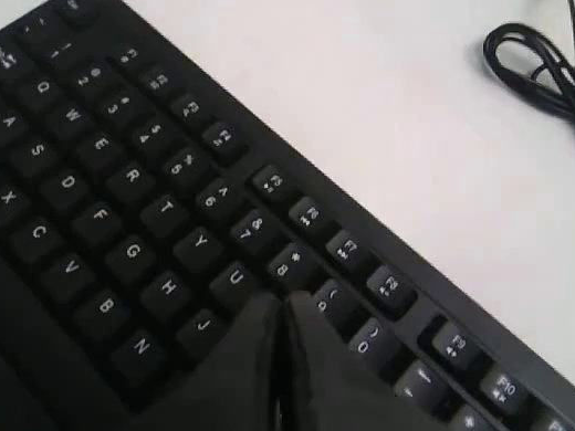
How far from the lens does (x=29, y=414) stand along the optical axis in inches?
6.73

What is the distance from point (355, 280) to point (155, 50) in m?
0.132

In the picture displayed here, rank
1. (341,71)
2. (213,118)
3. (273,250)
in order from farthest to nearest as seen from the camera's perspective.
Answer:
(341,71) → (213,118) → (273,250)

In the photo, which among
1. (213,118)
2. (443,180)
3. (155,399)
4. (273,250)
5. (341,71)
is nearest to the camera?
(155,399)

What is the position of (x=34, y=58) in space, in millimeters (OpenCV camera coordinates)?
(-107, -67, 229)

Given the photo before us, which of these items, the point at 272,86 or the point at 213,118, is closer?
the point at 213,118

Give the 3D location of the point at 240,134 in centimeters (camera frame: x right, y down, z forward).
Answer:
(-1.9, -3.3, 22.2)

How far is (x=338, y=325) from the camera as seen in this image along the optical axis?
187 mm

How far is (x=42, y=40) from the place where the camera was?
0.232m

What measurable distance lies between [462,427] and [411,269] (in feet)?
0.178

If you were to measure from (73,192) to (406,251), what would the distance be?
126 millimetres

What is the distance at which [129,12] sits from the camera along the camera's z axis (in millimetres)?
246

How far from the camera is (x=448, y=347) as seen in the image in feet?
0.610

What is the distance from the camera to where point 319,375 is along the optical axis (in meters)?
0.081

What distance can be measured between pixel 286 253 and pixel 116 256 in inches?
2.39

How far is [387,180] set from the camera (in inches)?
9.63

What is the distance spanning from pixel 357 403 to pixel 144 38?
210 mm

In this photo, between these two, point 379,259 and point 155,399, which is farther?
point 379,259

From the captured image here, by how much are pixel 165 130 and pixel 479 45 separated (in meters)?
0.172

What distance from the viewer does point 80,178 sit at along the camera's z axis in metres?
0.205

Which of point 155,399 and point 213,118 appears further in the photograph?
point 213,118

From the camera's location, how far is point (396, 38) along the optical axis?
283 mm

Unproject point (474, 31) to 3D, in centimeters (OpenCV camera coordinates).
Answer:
(9.8, -9.7, 29.1)
